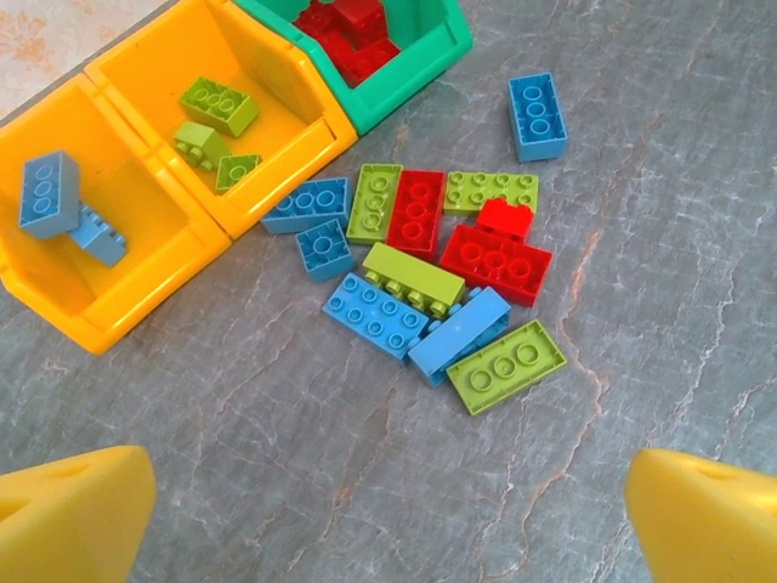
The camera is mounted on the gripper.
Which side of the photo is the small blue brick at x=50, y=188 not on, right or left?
Right.
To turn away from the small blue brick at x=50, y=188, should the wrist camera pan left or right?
Right.
